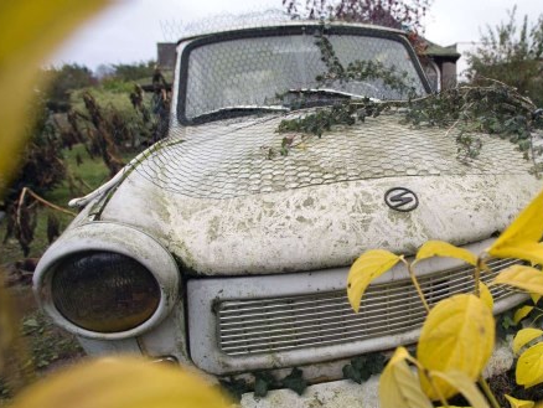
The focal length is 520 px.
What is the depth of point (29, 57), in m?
0.302
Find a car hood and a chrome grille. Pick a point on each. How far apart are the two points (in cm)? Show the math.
Car hood: at (324, 191), depth ≈ 116.1 cm
Chrome grille: at (337, 314), depth ≈ 110.7 cm
Gap across the image ≈ 26.6 cm
Depth gap = 116.1 - 110.7 = 5.4 cm
Distance = √(gap across the image² + depth gap²) = √(26.6² + 5.4²) = 27.1 cm
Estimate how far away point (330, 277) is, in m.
1.076
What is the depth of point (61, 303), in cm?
103.7
